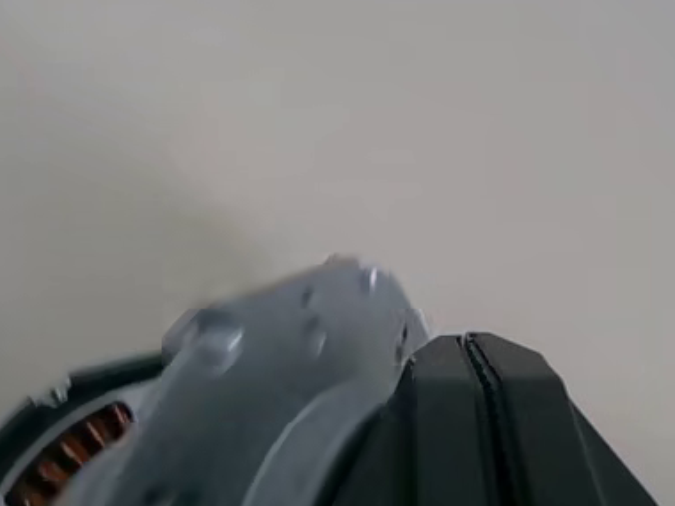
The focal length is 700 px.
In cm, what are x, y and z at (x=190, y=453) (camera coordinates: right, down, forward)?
(-1.6, 2.2, 7.7)

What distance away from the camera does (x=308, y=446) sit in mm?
83

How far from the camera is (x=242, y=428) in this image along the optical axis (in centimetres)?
8.1

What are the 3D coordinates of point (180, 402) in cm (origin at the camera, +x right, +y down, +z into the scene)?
(-1.8, 1.7, 7.9)

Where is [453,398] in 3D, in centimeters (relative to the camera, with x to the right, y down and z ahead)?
(1.2, 1.5, 7.1)

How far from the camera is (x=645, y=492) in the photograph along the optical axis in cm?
6.4

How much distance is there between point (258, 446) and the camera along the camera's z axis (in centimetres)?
8.2

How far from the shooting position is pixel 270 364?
8.8cm

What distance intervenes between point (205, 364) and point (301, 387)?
13 mm

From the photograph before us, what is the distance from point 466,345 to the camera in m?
0.092

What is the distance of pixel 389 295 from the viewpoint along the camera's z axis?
0.379ft

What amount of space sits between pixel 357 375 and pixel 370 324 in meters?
0.011

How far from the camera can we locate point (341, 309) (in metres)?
0.101

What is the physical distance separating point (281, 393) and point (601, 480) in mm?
40

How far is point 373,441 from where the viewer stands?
0.241 ft
